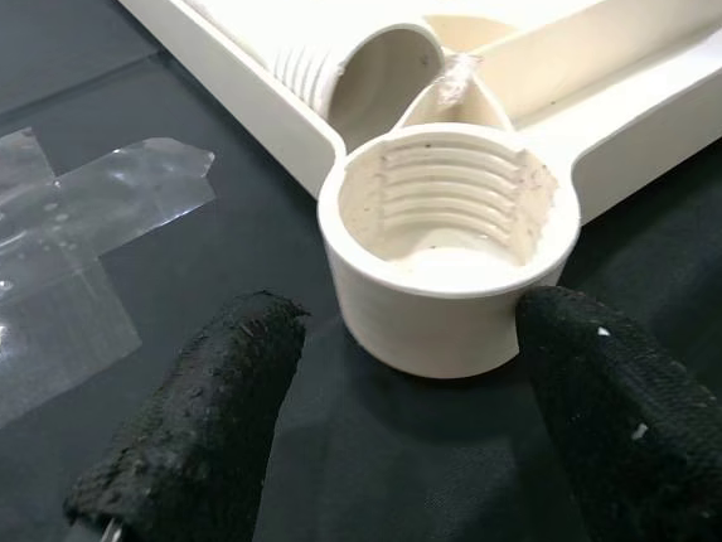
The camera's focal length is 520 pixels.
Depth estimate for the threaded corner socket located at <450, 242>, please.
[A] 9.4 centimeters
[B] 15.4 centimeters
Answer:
B
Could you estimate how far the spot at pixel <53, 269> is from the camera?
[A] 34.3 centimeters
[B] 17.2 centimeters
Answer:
B
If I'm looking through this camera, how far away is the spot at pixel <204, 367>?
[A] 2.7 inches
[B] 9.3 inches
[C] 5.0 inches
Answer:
A
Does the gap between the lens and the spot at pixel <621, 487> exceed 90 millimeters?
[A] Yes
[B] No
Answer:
B
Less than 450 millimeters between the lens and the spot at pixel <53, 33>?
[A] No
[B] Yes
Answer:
B
